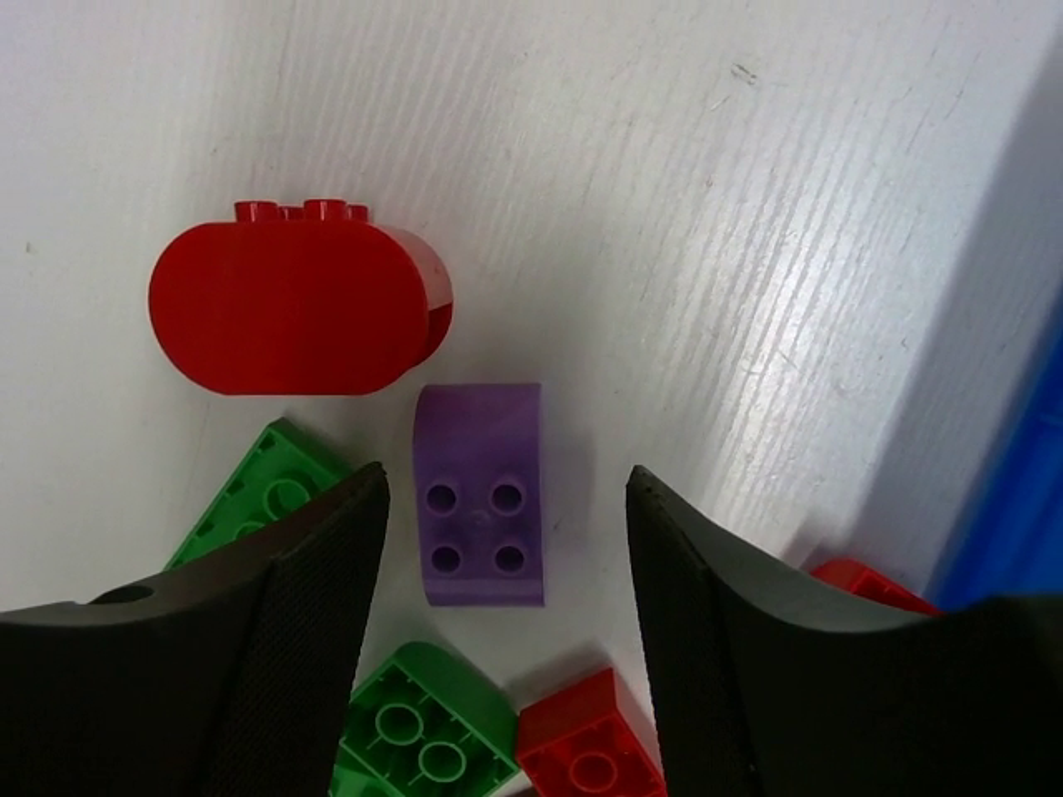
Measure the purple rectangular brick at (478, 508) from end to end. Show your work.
Real size: about 5.7 cm
Edges: (477, 386), (479, 605)
Size in the image = sqrt((479 - 477)^2 + (605 - 386)^2) = 219 px
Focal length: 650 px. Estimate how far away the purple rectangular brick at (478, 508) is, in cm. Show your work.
Depth = focal length * real size / size in the image = 650 * 5.7 / 219 = 16.9 cm
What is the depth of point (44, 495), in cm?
19.0
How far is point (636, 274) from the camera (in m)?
0.166
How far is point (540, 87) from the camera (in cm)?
15.8
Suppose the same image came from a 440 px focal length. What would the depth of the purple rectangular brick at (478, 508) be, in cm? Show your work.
Depth = focal length * real size / size in the image = 440 * 5.7 / 219 = 11.5 cm
